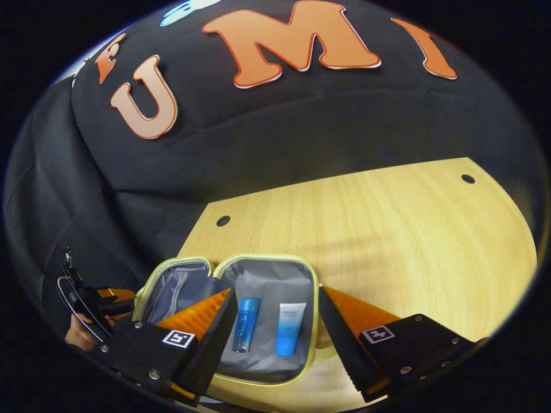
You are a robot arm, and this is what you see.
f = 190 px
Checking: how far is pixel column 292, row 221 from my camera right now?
about 49.3 cm
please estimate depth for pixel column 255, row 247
about 46.1 cm
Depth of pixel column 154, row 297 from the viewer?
about 32.9 cm
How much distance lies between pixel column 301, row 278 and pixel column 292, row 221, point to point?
about 20.4 cm
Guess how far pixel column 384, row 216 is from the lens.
about 39.3 cm
